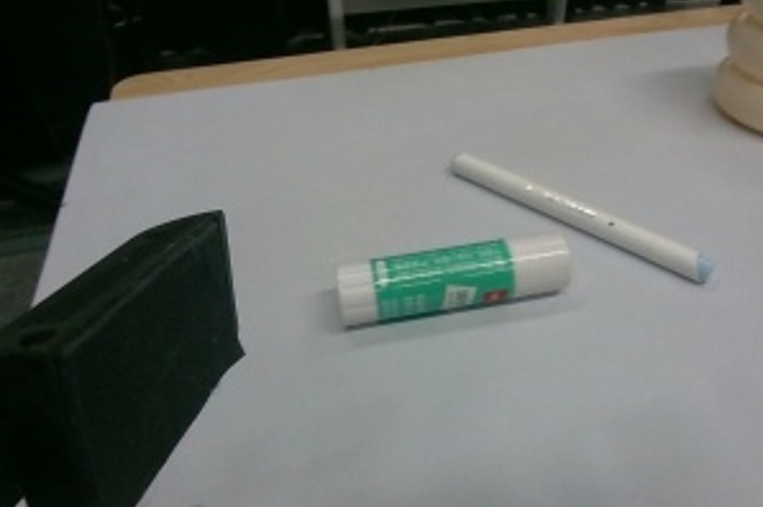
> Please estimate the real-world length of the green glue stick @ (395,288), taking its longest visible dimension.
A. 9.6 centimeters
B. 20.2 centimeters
A.
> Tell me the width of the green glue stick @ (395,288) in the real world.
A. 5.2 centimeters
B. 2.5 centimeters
B.
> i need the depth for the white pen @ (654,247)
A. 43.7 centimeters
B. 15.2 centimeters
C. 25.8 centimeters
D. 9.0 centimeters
C.
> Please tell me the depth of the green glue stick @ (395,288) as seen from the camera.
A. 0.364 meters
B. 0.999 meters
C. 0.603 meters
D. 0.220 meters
D.
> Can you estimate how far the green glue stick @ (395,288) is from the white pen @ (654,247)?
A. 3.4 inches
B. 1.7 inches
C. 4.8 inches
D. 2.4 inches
C.
